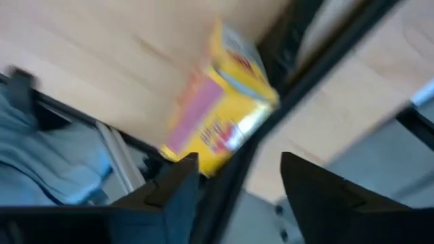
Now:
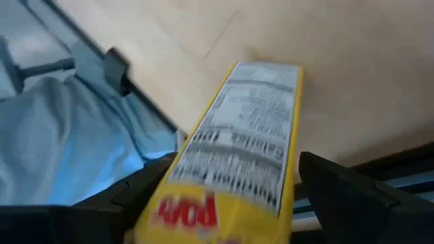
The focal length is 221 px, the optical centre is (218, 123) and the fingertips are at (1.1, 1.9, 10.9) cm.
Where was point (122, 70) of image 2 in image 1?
[25, 84]
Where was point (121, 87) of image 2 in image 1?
[29, 103]
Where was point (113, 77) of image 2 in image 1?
[19, 99]
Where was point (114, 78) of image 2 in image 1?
[20, 99]
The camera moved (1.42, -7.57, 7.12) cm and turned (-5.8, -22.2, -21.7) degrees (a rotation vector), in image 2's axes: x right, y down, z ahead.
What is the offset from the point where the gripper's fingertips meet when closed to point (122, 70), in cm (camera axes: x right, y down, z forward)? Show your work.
In image 1: (25, 84)
Lens distortion: small
Without the rotation = (25, 84) rotated by (5.8, 22.2, 21.7) degrees = (162, 27)
Parallax in y = 27 - 70 = -43 px
Pixels from centre = 27 - 123 = -96 px
Depth = (focal length × move down - pixels from centre × move ahead) / parallax = (221 × (-7.57) - (-96) × 7.12) / (-43) = (-1672.97 - (-683.52)) / (-43) = -989.45 / (-43) = 23.0 cm
Right of the camera ≈ -10.1 cm
Down from the camera ≈ -5.5 cm
Offset = (right, down, depth) - fingertips = (-10.1, -5.5, 23.0) - (1.1, 1.9, 10.9) = (-11.2, -7.4, 12.1) cm
Between the fingers? no
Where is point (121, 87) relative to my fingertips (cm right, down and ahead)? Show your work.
In image 1: (29, 103)
Lens distortion: small
Without the rotation = (29, 103) rotated by (5.8, 22.2, 21.7) degrees = (160, 44)
Parallax in y = 44 - 87 = -43 px
Pixels from centre = 44 - 123 = -79 px
Depth = (focal length × move down - pixels from centre × move ahead) / parallax = (221 × (-7.57) - (-79) × 7.12) / (-43) = (-1672.97 - (-562.48)) / (-43) = -1110.49 / (-43) = 25.8 cm
Right of the camera ≈ -11.5 cm
Down from the camera ≈ -4.2 cm
Offset = (right, down, depth) - fingertips = (-11.5, -4.2, 25.8) - (1.1, 1.9, 10.9) = (-12.6, -6.1, 14.9) cm
Between the fingers? no
